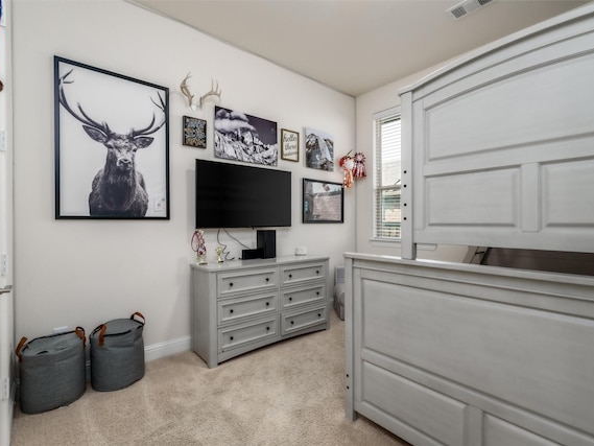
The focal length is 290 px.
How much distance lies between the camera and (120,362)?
6.87 ft

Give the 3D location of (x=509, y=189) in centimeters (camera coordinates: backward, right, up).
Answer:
(-111, 84, 13)

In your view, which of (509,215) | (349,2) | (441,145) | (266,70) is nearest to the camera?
(509,215)

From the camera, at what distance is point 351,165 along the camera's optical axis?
408 centimetres

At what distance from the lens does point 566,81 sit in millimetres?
958

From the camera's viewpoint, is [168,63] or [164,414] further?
[168,63]

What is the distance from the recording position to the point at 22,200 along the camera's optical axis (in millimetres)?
2084

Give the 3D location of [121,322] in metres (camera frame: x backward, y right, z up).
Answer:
(-2.32, -1.35, -0.77)

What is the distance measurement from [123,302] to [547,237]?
279 cm

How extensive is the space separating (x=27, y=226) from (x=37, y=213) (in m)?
0.10

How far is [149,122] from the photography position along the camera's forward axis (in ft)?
8.37

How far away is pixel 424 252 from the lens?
3.58 metres

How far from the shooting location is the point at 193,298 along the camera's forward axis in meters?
2.74

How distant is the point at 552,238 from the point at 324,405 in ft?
5.16

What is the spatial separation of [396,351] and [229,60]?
307cm

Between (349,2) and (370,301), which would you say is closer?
(370,301)

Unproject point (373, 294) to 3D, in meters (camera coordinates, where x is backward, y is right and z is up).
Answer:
(-1.61, 0.43, -0.40)

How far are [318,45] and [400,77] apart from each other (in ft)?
4.30

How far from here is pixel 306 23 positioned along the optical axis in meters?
2.75

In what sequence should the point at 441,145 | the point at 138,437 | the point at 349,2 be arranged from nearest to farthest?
the point at 441,145 → the point at 138,437 → the point at 349,2

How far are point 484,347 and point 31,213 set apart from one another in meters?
2.83

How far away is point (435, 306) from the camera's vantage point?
1324 mm

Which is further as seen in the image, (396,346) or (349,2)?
(349,2)
